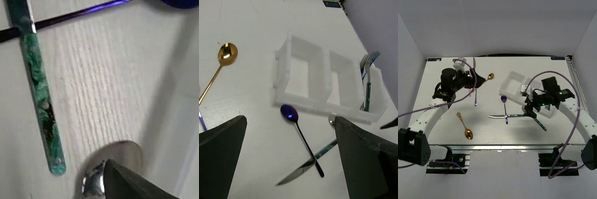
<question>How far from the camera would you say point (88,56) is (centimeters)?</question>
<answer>The distance from the camera to point (88,56) is 30.7 cm.</answer>
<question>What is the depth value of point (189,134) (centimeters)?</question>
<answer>The camera's distance to point (189,134) comes out to 27.4 cm.</answer>
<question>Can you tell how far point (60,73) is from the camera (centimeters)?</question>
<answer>The distance from the camera to point (60,73) is 30.1 cm.</answer>
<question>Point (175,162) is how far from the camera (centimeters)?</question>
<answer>The distance from the camera to point (175,162) is 27.2 cm.</answer>
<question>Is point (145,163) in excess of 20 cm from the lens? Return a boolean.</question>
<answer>True</answer>
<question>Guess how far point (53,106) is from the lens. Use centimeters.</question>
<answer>From where the picture was taken, point (53,106) is about 29.8 cm away.</answer>
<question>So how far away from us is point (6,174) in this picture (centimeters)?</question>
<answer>From the lens, point (6,174) is about 28.6 cm away.</answer>
